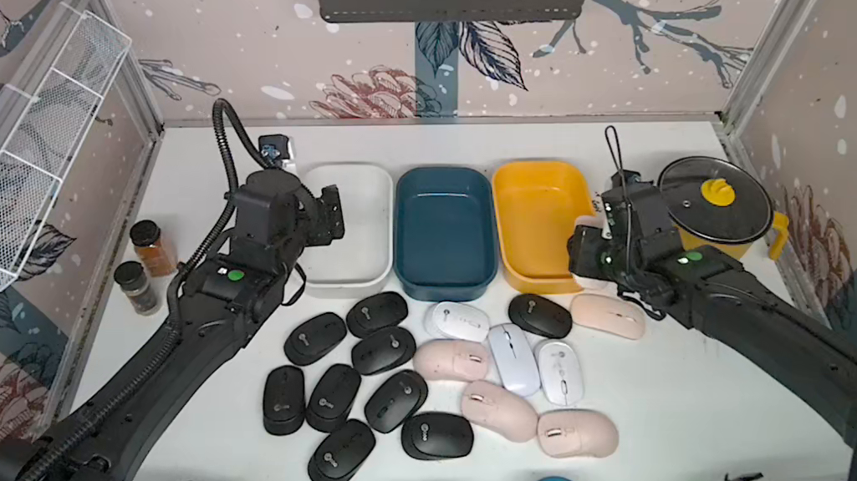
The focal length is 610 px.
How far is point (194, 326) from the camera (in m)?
0.537
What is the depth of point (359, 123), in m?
1.270
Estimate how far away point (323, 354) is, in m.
0.912
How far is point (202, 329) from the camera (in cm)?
53.6
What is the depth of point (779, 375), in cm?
52.4
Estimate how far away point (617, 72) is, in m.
1.206
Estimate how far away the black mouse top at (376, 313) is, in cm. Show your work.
Endpoints: (348, 327), (405, 299)
Physical span ~ 10.0 cm
Span in pixels = sqrt((405 - 348)**2 + (327 - 299)**2) = 64 px
Distance from the camera = focal length * physical span / span in pixels = 610 * 10.0 / 64 = 95.3 cm
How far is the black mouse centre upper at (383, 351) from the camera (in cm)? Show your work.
Endpoints: (351, 351), (415, 351)
Physical span ~ 9.5 cm
Span in pixels = 415 - 351 = 64 px
Distance from the camera = focal length * physical span / span in pixels = 610 * 9.5 / 64 = 90.5 cm
